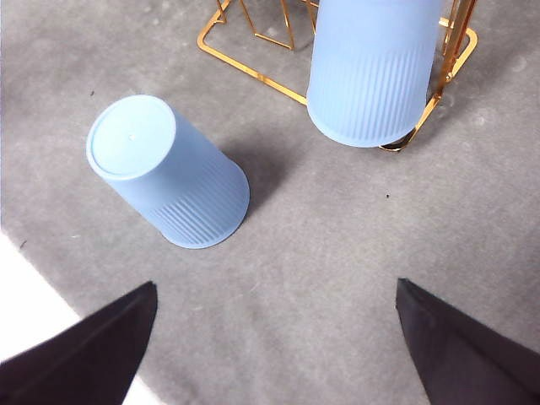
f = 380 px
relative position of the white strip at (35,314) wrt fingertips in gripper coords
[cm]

left 19.7 centimetres; down 12.6 centimetres; forward 15.3 centimetres

